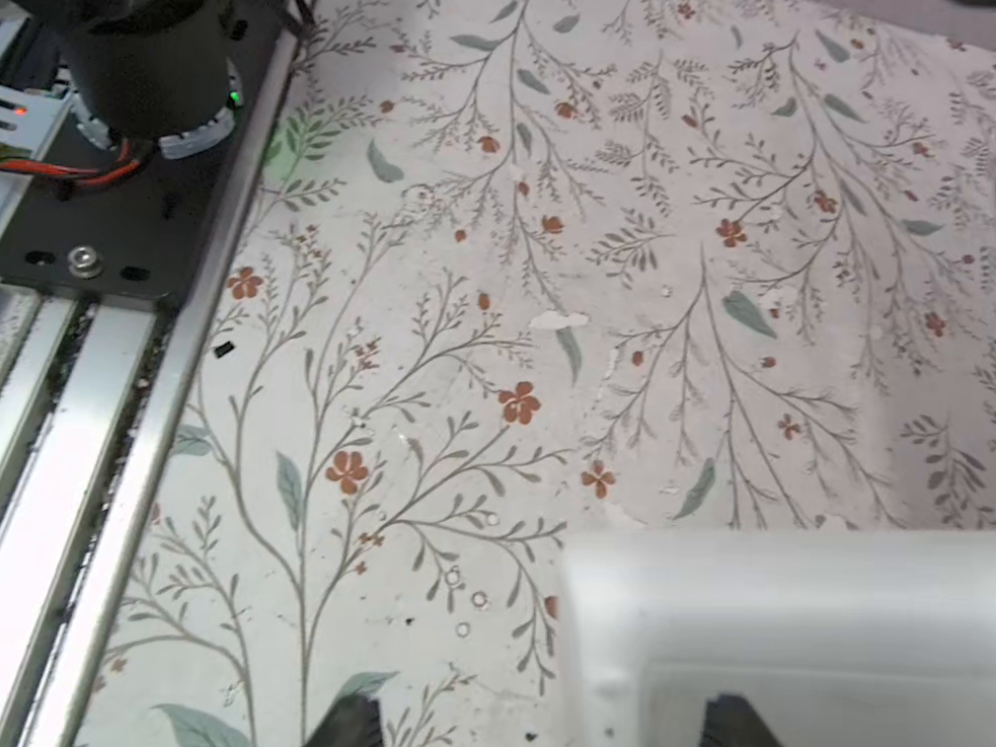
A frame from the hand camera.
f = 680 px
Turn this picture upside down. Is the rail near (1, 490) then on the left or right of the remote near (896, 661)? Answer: right
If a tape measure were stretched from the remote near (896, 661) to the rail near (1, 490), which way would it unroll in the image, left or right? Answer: left
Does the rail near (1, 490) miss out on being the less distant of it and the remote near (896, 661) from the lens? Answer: yes
